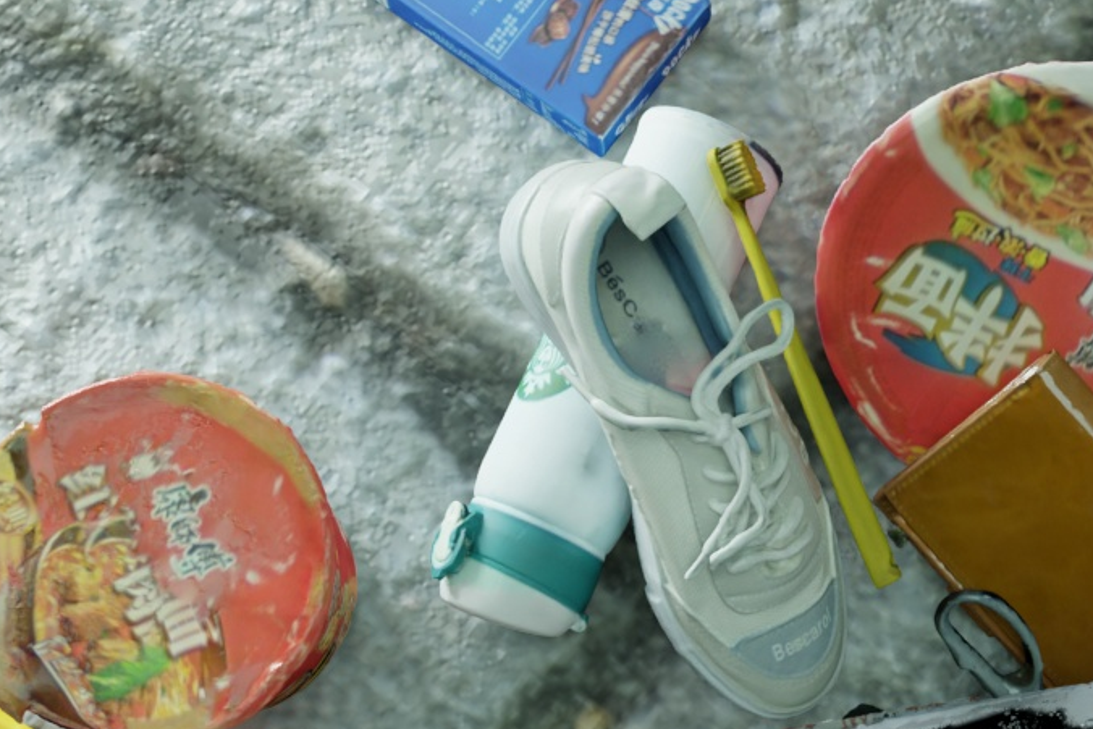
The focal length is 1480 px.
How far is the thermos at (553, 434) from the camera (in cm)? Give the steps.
Opposite edges: (716, 117), (493, 624)
Physical span across the view ≈ 23.1 cm
Apparent span = √((716 - 493)² + (624 - 117)²) = 554 px
Distance = focal length × physical span / apparent span = 1480 × 23.1 / 554 = 61.7 cm
